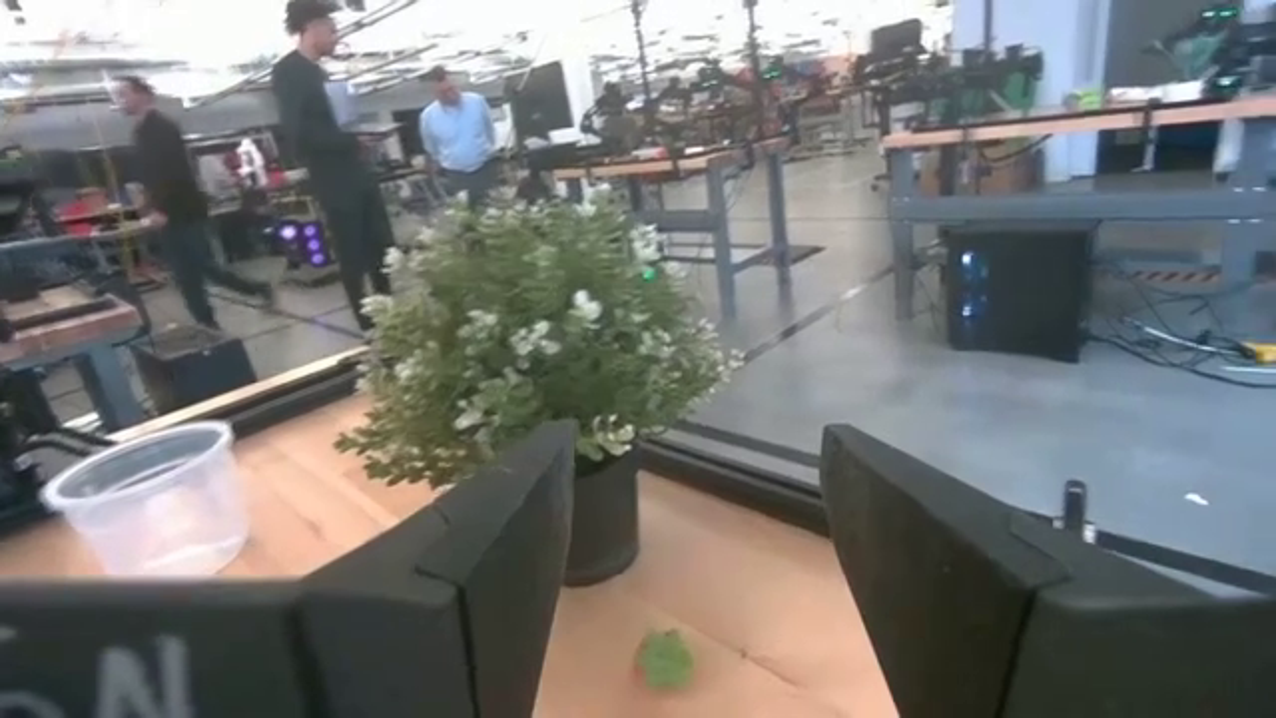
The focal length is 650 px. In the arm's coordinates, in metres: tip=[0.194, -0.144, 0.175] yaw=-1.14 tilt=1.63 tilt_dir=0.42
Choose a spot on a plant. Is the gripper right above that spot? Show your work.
Plant: pixel (529, 328)
Spot straight below the gripper: below the picture
Offset right in the picture ≈ -0.064 m
Offset up in the picture ≈ 0.191 m
Picture right, in the arm's axes = (cos(yaw), sin(yaw)) = (cos(-1.14), sin(-1.14)) = (0.418, -0.909)
Picture up, in the arm's axes = (-sin(yaw), cos(yaw)) = (0.909, 0.418)
Move = offset right × picture right + offset up × picture up = -0.064 × (0.418, -0.909) + 0.191 × (0.909, 0.418) = (0.147, 0.138) m
New position = tip + move = (0.194, -0.144) + (0.147, 0.138) = (0.341, -0.006) m
Length of the move = √(0.147² + 0.138²) = 0.202 m
Lined up (within 0.02 m)? 0.202 ≥ 0.02, so no
